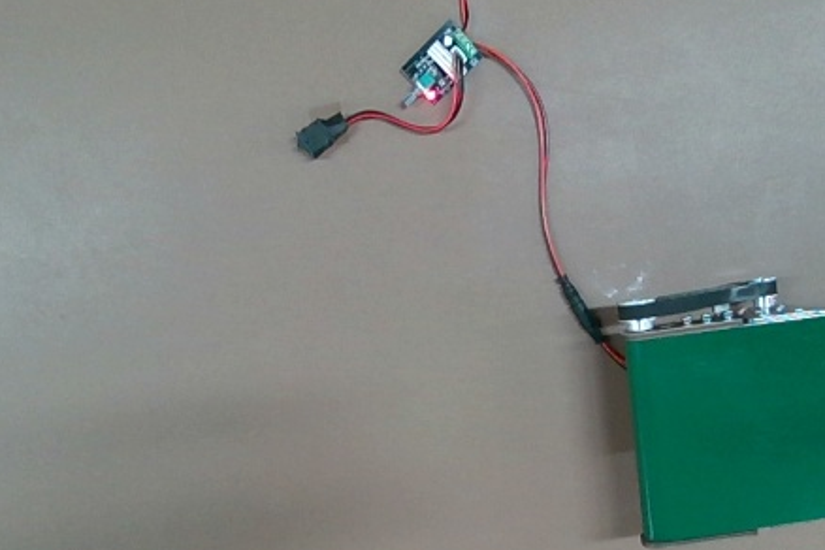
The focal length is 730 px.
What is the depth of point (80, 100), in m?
0.532
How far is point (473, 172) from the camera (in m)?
0.546
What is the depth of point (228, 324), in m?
0.563
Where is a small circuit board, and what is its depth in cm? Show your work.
Location: (451, 51)
Edges: (403, 100), (466, 38)
Size in the image = sqrt((466 - 403)^2 + (100 - 38)^2) = 88 px
Real size ≈ 6.2 cm
Distance = focal length * real size / size in the image = 730 * 6.2 / 88 = 51.4 cm
